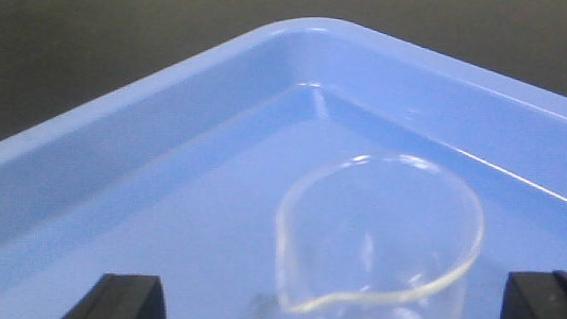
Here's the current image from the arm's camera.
[INFO] required TCP move to reach the blue plastic tray at x=157, y=136: 3.1 inches left, 0.0 inches up, 4.9 inches forward
